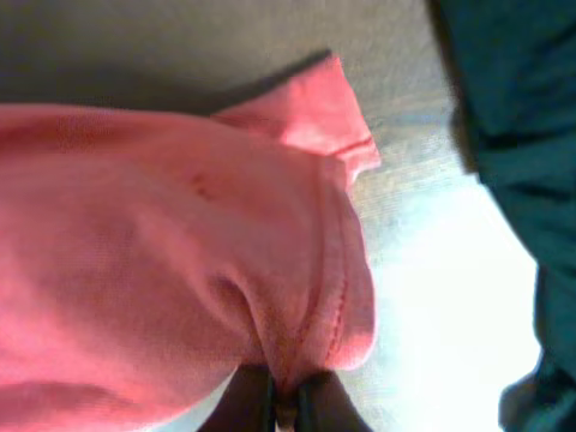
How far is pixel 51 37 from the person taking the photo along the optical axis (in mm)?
226

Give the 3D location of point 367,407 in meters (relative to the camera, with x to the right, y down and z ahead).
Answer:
(0.058, 0.138, 0.281)

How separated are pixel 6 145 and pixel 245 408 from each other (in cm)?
21.0

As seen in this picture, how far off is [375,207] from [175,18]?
0.527ft

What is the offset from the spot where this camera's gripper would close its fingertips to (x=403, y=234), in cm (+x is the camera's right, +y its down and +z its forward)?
(7.4, -2.3, 15.1)

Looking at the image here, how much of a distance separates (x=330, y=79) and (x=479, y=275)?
15.5 centimetres

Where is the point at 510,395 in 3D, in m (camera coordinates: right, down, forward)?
(0.156, 0.126, 0.272)

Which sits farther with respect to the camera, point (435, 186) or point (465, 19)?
point (435, 186)

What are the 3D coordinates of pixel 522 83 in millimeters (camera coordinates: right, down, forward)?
(126, -71, 208)

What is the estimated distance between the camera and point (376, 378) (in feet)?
0.901

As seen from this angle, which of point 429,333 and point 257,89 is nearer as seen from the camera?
point 257,89

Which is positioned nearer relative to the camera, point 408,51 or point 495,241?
point 408,51

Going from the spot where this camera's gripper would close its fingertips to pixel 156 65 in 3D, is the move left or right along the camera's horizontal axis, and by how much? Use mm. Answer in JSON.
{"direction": "left", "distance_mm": 76}

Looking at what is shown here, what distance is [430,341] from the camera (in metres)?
0.265

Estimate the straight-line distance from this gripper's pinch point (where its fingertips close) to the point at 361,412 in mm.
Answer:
223

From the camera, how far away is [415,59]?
0.718 ft

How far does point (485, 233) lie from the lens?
24.3cm

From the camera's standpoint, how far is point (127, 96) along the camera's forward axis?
23.2 centimetres

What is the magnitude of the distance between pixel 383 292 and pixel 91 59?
23.1 cm

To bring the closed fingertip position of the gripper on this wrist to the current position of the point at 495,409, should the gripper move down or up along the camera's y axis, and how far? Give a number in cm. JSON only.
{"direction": "down", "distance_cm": 10.3}

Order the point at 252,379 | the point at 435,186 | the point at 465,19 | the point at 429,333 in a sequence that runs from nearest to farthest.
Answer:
the point at 252,379
the point at 465,19
the point at 435,186
the point at 429,333

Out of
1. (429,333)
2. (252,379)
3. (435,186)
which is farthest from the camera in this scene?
(429,333)

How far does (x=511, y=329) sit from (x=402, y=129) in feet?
0.504

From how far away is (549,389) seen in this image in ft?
0.865

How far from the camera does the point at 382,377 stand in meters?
0.274

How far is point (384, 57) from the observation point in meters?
0.219

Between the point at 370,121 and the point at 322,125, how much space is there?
30mm
